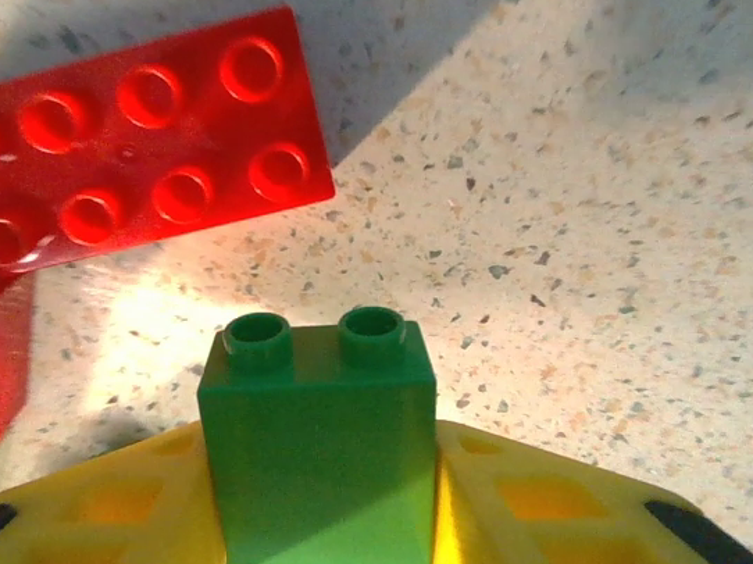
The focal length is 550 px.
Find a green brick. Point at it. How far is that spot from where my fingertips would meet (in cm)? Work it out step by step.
Where the fingertips would meet: pixel (325, 447), depth ~ 9.3 cm
Green brick: pixel (320, 413), depth ~ 7.6 cm
Forward = object depth - fingertip depth = 7.6 - 9.3 = -1.7 cm
Right of the fingertips ~ -0.1 cm
Down from the fingertips ~ -1.1 cm
Distance = sqrt(forward**2 + right**2 + down**2) = sqrt((-1.7)**2 + (-0.1)**2 + (-1.1)**2) = 2.0 cm
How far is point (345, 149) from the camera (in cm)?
10.8
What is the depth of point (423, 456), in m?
0.078
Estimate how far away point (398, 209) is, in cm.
11.3
